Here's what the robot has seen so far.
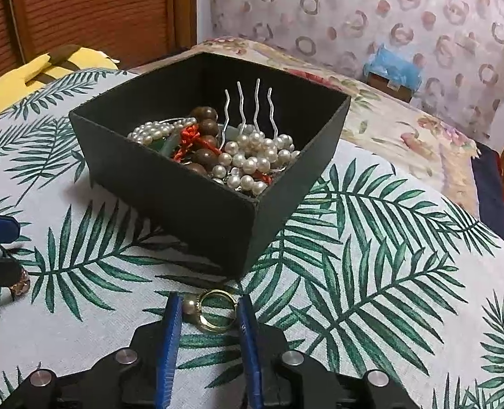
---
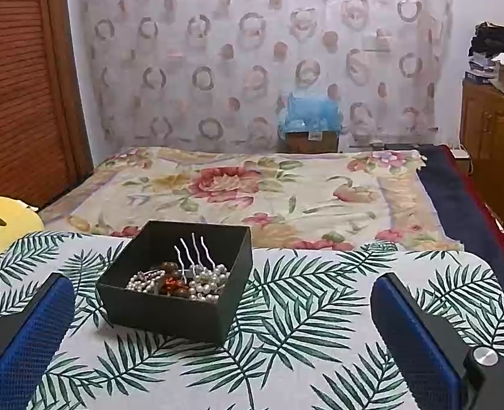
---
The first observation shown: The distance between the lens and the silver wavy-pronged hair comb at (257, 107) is 7.6 inches.
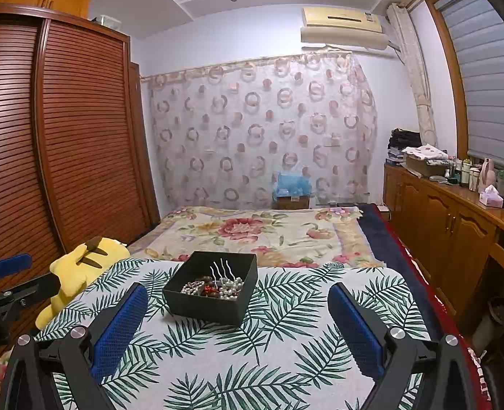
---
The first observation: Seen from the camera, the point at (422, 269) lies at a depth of 6.1 inches.
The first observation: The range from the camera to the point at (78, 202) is 6.4 inches.
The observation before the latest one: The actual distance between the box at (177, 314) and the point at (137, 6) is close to 86.4 inches.
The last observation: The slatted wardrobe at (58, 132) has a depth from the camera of 27.1 inches.
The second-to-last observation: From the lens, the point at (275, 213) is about 45.0 inches away.
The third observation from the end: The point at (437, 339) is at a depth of 4.8 inches.
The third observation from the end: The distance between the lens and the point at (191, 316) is 4.8 inches.
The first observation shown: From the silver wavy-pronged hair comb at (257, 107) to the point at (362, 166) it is 3.6 inches.
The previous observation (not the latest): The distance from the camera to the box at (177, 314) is 12.6 inches.
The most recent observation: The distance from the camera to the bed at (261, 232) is 49.6 inches.
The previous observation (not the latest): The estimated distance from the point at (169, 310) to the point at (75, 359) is 4.5 inches.
